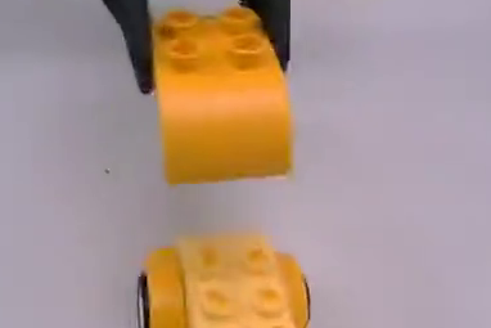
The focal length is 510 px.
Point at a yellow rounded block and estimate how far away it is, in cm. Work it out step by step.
Position in the image: (220, 77)
Opposite edges: (158, 99), (286, 87)
Apparent size = sqrt((286 - 158)^2 + (99 - 87)^2) = 129 px
True size ≈ 3.3 cm
Distance from the camera = focal length * true size / apparent size = 510 * 3.3 / 129 = 13.0 cm
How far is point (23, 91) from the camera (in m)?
0.277
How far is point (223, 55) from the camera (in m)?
0.134
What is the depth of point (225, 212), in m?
0.243
